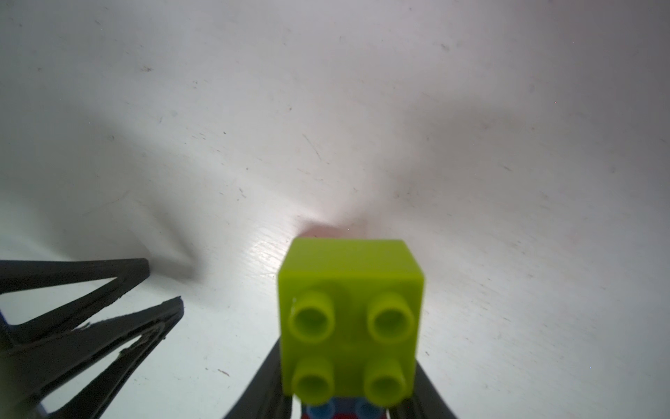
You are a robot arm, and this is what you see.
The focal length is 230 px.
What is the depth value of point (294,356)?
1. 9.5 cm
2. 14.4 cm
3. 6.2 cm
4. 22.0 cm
3

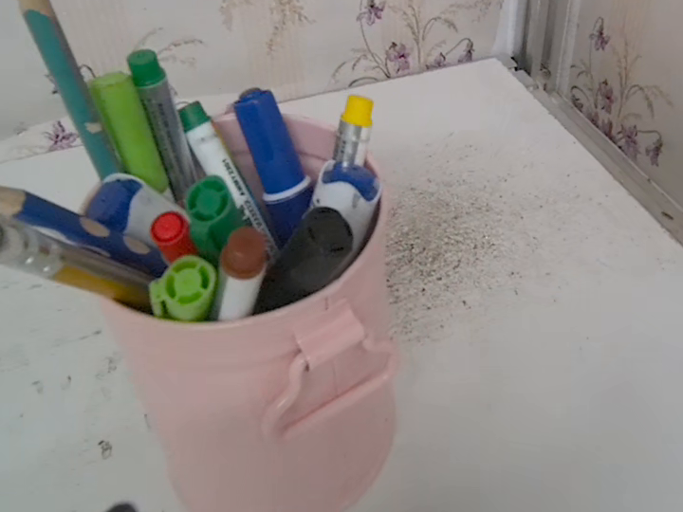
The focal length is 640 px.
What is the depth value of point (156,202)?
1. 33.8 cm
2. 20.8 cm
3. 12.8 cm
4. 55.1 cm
2

